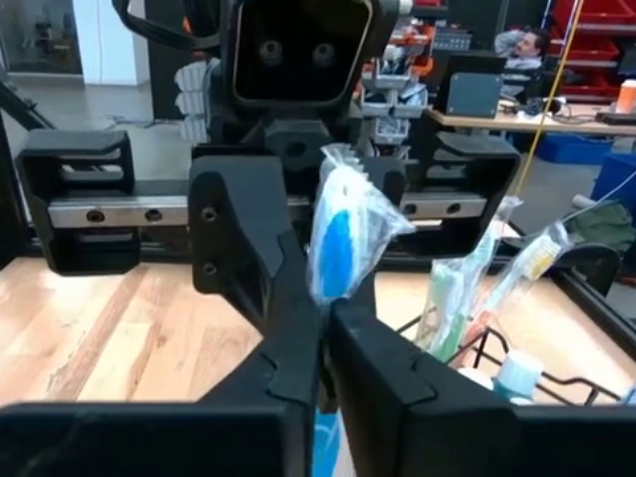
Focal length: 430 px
Does point (632,199) lie farther from the camera than point (215,171)? (yes/no)
yes
Does point (213,211) lie farther from the camera than point (581,313)? (yes/no)
no
Does point (280,183) lie farther from the camera than point (32,241)? (yes/no)
no
